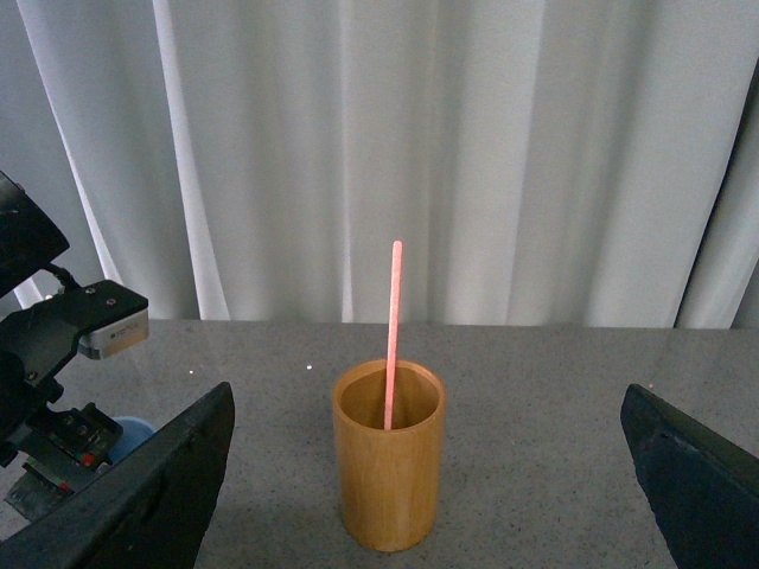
- the chopstick located at (391, 332) distance along gripper axis (metres): 0.22
- the holder located at (389, 468) fingertip range (metres): 0.24
